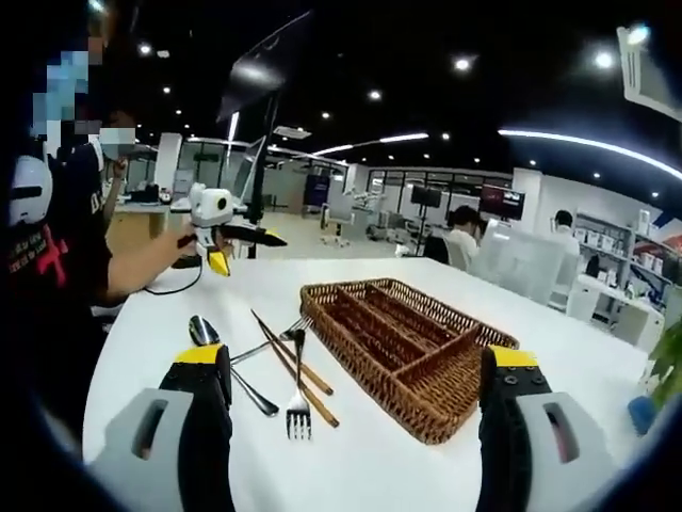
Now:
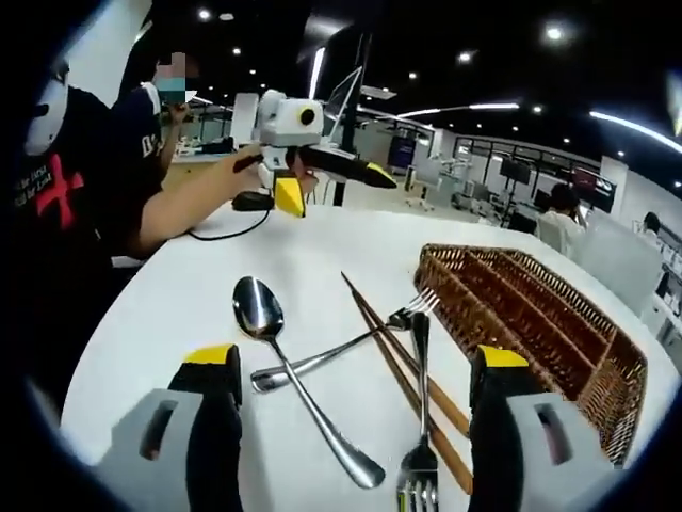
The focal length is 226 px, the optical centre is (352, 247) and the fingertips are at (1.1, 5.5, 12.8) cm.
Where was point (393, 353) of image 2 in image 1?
[282, 352]
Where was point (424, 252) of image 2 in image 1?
[302, 291]
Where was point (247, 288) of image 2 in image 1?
[196, 322]
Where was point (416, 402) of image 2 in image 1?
[294, 375]
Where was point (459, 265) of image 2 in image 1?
[333, 296]
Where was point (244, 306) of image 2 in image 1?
[196, 331]
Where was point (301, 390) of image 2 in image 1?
[232, 372]
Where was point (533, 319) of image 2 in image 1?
[381, 327]
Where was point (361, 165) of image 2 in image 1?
[261, 233]
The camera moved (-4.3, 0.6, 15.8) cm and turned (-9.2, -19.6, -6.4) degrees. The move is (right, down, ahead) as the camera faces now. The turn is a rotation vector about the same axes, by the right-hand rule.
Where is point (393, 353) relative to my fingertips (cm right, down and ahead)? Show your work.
Same point in image 1: (282, 352)
Lens distortion: too large to triangulate
Depth by eye ~ 17.9 cm
Right of the camera ~ 3.6 cm
Down from the camera ~ 9.2 cm
From the fingertips = (right, down, depth) - fingertips = (3.6, 9.2, 17.9) - (1.1, 5.5, 12.8) = (2.5, 3.7, 5.1) cm
Between the fingers? no
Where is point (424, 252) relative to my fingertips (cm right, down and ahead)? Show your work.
Same point in image 1: (302, 291)
Lens distortion: too large to triangulate
Depth by eye ~ 26.4 cm
Right of the camera ~ 8.8 cm
Down from the camera ~ 0.6 cm
From the fingertips = (right, down, depth) - fingertips = (8.8, 0.6, 26.4) - (1.1, 5.5, 12.8) = (7.7, -4.9, 13.6) cm
Between the fingers? no
